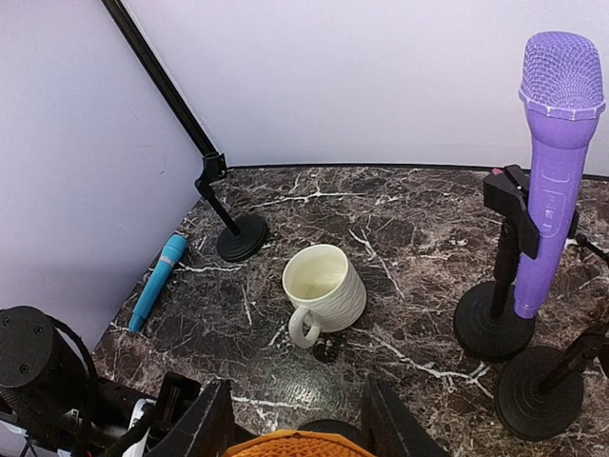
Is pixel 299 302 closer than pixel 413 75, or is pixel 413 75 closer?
pixel 299 302

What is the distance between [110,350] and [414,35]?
823 mm

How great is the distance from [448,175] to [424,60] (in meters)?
0.212

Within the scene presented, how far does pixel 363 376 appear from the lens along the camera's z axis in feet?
1.242

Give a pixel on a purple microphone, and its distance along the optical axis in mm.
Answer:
(552, 172), 141 mm

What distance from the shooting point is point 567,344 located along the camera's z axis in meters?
0.283

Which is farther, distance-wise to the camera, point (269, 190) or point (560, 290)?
point (269, 190)

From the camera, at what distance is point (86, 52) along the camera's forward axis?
571 millimetres

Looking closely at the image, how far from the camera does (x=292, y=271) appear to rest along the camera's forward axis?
1.446 ft

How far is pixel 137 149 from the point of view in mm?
730

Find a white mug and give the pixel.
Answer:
(324, 285)

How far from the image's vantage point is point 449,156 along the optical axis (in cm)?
57.2

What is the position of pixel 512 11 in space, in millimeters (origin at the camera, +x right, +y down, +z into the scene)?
(307, -308, 319)

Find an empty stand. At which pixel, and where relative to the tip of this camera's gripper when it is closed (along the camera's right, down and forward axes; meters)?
(238, 232), offset (-0.114, -0.045, 0.549)

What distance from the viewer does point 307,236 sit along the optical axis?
587mm

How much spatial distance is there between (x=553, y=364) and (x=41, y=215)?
35.16 inches

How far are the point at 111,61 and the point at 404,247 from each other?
764 mm

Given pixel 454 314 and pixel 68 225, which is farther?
pixel 68 225

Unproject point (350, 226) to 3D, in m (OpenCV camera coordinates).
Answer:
(0.095, -0.006, 0.564)

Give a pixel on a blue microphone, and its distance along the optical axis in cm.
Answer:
(158, 280), 63.8 cm

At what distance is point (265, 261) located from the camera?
23.23 inches
